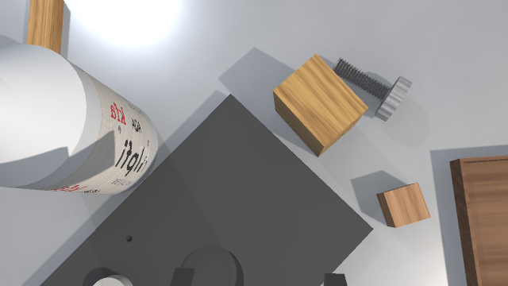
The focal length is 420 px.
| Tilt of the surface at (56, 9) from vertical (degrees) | 0° |
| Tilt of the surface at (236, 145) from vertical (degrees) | 90° |
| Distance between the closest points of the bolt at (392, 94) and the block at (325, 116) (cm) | 0.9 cm |
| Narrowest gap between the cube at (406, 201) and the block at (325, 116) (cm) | 4.2 cm |
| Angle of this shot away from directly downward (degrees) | 10° |
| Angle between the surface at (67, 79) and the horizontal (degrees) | 56° |
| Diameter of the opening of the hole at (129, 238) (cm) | 0.4 cm |
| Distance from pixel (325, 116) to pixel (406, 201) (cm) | 7.2 cm |
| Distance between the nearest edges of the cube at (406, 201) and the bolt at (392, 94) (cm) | 4.1 cm |
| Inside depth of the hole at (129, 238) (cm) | 0.3 cm |
